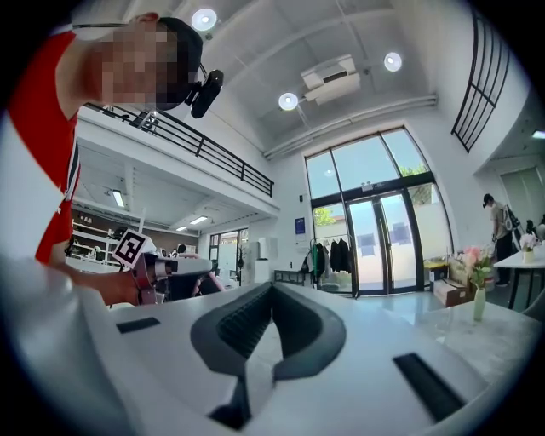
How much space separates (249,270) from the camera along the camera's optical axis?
3.617m

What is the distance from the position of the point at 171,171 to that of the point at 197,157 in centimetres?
62.1

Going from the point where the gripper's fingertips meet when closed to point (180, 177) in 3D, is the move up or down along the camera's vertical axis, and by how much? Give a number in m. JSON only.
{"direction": "up", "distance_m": 0.799}

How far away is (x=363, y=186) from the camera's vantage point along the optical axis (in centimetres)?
286.7

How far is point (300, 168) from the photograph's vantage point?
12.578 feet

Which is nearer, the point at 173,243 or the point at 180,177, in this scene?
the point at 180,177

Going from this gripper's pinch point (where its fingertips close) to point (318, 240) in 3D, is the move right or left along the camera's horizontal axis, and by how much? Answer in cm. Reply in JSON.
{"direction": "right", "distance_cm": 116.2}

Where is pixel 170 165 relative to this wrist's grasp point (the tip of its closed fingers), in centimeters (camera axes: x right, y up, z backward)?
(-184.9, 99.7, -174.6)

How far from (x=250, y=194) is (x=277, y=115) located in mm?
2975

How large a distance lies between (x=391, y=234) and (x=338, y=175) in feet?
6.778

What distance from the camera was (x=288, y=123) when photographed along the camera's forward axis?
3903mm

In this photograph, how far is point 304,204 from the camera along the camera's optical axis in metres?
3.482

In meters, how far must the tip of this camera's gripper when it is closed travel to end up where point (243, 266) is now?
4.020

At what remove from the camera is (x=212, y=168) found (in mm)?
2474

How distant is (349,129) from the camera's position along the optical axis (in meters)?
3.055

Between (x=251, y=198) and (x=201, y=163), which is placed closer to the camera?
(x=201, y=163)

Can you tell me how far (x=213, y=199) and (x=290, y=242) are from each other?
231.2cm

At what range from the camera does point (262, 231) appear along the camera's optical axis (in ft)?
13.285

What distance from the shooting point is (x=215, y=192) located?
102.42 inches

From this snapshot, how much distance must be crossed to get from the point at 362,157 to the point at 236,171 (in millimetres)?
3522

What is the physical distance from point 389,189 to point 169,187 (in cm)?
528.0

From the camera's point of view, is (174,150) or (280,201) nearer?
(174,150)

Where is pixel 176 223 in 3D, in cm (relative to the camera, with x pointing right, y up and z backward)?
(-402.2, -22.9, -457.9)

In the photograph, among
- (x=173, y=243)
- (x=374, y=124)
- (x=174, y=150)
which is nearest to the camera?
(x=174, y=150)

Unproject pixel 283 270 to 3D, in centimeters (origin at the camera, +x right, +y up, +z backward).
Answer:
(24.7, -139.8, -327.6)

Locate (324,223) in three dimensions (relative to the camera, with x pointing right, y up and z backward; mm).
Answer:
(1371, -149, -3312)

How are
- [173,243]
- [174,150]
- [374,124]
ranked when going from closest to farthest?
[174,150] → [374,124] → [173,243]
